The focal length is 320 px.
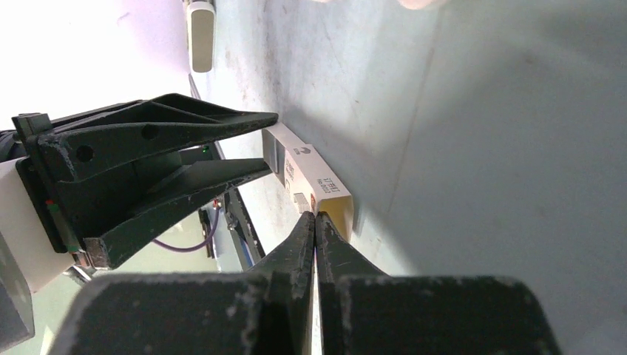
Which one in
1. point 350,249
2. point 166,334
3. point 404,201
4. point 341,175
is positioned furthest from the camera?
point 341,175

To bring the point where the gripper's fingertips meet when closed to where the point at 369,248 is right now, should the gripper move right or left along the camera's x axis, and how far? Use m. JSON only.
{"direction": "right", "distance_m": 0.025}

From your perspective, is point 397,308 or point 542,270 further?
point 542,270

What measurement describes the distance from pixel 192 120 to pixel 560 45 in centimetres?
18.5

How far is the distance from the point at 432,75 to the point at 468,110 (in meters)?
0.016

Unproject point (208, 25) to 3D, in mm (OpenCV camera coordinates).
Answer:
(-124, -175, 364)

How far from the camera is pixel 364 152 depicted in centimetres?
13.4

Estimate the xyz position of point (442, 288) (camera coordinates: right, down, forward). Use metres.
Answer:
(0.013, 0.012, 0.033)

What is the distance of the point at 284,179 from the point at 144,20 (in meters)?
0.653

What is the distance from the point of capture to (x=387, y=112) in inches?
4.55

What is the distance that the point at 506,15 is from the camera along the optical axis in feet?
0.234

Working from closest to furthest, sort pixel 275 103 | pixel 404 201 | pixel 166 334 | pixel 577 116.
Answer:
pixel 166 334 < pixel 577 116 < pixel 404 201 < pixel 275 103

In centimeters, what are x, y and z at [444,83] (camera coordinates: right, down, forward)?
(3.7, -2.7, 9.0)

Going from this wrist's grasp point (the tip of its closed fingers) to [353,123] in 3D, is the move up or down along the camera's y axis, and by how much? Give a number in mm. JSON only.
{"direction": "up", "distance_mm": 42}

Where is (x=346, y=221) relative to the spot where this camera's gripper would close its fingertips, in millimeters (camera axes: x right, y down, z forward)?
(15, 3, 2)

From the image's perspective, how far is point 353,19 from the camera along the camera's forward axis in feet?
0.408

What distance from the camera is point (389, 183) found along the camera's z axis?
0.122 meters

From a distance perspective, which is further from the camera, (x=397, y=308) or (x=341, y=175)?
(x=341, y=175)

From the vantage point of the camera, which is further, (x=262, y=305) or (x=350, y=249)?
(x=350, y=249)

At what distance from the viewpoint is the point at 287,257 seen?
0.292 ft

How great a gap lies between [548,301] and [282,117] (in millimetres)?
178

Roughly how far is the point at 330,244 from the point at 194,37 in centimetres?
36.3

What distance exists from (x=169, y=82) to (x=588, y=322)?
82.4 centimetres

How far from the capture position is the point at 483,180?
0.084 metres

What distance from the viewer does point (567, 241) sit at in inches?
2.68

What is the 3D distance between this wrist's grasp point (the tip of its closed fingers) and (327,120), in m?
0.048

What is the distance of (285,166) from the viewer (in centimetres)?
18.5
